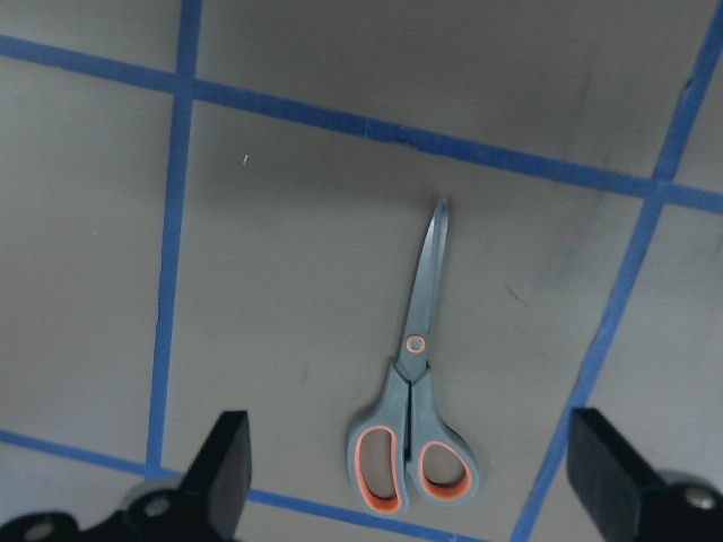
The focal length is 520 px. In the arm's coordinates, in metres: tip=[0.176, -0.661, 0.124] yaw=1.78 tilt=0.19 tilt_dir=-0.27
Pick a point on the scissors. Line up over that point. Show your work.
Scissors: at (404, 411)
Going straight down, the gripper lands at: (408, 314)
Offset right in the picture ≈ -0.001 m
Offset up in the picture ≈ -0.060 m
Picture right, in the arm's axes = (cos(yaw), sin(yaw)) = (cos(1.78), sin(1.78)) = (-0.208, 0.978)
Picture up, in the arm's axes = (-sin(yaw), cos(yaw)) = (-0.978, -0.208)
Move = offset right · picture right + offset up · picture up = -0.001 · (-0.208, 0.978) + (-0.060) · (-0.978, -0.208) = (0.059, 0.012) m
Target = tip + move = (0.176, -0.661) + (0.059, 0.012) = (0.235, -0.649) m
Length of the move = √(0.059² + 0.012²) = 0.060 m
Lined up before moving (within 0.02 m)? 0.060 ≥ 0.02, so no
